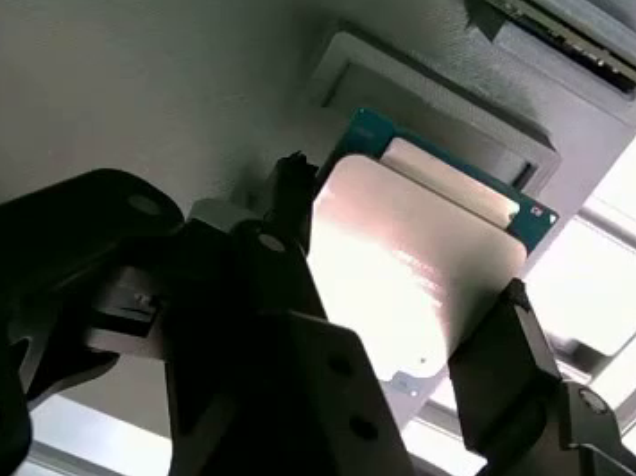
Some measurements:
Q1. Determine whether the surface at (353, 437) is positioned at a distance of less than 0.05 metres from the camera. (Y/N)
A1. N

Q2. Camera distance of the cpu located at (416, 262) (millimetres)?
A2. approx. 142 millimetres

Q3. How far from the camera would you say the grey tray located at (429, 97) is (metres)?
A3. approx. 0.156 metres

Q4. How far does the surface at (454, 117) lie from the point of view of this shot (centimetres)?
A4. approx. 15.7 centimetres

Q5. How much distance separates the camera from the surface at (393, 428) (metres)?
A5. approx. 0.080 metres

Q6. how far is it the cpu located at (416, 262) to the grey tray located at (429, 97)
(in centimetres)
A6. approx. 3.8 centimetres

